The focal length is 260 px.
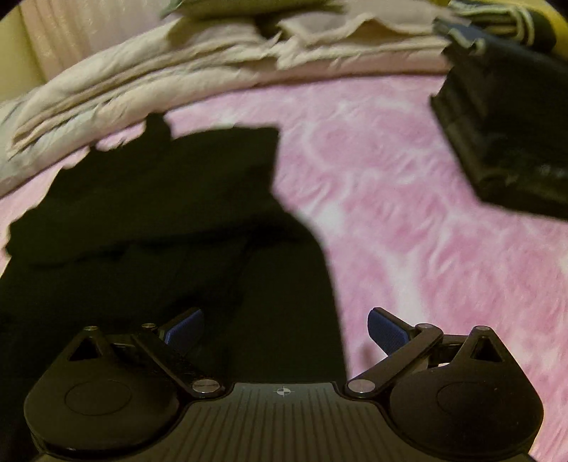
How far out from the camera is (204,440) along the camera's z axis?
0.041 m

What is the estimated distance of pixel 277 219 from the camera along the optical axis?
258mm

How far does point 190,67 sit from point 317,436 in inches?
21.00

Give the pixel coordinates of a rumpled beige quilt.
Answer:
(177,71)

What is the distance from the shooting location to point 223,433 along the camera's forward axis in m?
0.043

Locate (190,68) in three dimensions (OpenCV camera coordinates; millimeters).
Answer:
(-156, -336, 387)

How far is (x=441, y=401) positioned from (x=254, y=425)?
4.3 centimetres

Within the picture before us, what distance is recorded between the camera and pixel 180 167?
0.309m

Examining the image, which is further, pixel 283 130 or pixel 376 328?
pixel 283 130

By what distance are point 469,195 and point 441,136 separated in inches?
5.20

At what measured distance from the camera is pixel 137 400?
0.049 metres

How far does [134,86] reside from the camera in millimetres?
400

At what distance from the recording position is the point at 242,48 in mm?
392

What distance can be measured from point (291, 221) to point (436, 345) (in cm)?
19.8

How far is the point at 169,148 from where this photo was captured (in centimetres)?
33.9

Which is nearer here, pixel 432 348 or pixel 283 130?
pixel 432 348

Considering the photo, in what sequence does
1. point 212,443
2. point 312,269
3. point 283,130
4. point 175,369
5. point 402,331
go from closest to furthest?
point 212,443, point 175,369, point 402,331, point 312,269, point 283,130

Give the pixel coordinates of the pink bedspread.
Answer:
[408, 213]

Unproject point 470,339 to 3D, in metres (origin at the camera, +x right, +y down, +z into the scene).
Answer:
(0.069, 0.031, 0.073)
